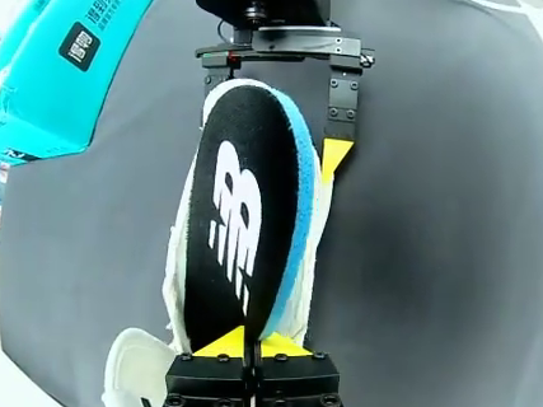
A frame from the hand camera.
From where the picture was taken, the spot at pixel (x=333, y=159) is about 0.181 m away.
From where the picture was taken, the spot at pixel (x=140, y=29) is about 0.322 m away.
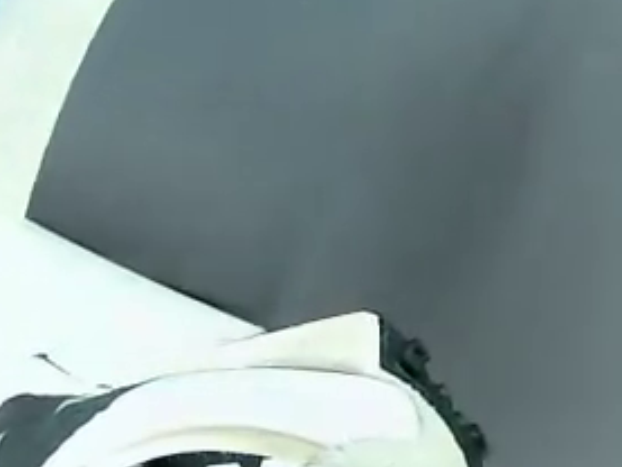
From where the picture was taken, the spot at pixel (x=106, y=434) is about 0.097 m away.
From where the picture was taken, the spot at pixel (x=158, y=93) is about 0.405 m away.
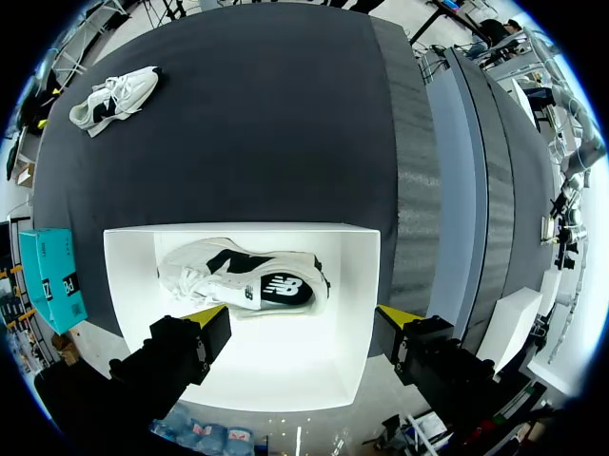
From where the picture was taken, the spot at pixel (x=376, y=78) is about 0.335 m away.
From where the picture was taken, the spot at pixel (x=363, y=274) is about 0.259 m away.
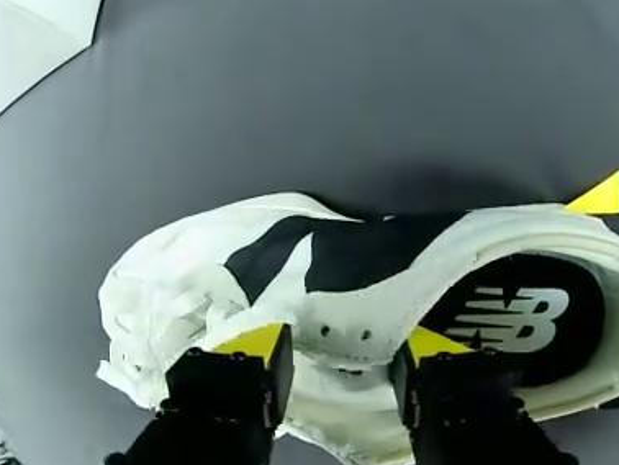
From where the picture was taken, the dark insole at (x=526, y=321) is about 0.127 m away.
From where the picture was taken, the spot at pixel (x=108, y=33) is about 0.253 m away.
